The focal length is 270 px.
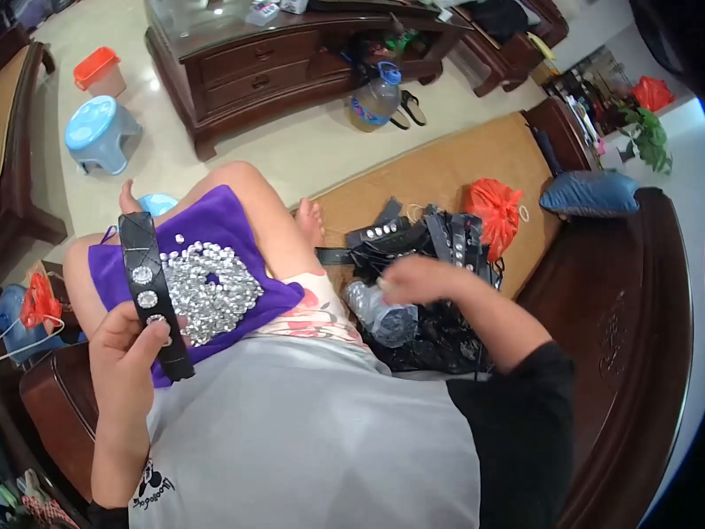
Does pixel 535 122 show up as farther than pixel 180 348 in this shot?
Yes

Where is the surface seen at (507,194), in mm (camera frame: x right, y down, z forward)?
(455, -198, 672)

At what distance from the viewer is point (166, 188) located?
0.858m

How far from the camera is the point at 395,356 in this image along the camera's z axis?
20.76 inches

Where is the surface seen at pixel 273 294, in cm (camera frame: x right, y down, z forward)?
(-10.5, 4.1, 35.1)

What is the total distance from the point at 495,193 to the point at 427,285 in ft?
1.661

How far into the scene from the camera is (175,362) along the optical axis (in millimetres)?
203

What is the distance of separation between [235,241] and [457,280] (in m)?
0.307

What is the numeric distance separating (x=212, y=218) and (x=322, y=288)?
0.628 ft

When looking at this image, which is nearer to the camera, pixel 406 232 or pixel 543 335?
pixel 543 335

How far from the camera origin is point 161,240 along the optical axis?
309 mm

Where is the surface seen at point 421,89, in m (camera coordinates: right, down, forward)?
(0.453, -1.043, 1.357)

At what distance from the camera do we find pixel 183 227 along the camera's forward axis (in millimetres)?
321

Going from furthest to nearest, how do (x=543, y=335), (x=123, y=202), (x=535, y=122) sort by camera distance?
(x=535, y=122), (x=123, y=202), (x=543, y=335)

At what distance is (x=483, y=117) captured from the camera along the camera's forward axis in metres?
1.643

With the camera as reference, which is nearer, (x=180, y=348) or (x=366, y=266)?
(x=180, y=348)

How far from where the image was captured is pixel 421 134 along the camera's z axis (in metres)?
1.320

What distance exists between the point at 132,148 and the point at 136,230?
41.39 inches

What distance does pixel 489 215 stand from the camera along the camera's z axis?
0.663m

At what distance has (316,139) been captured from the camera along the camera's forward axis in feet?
3.569

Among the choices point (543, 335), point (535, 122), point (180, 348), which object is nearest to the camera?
point (180, 348)

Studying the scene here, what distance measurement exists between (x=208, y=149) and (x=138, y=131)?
36.7 cm

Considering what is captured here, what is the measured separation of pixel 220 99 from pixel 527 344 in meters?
0.942
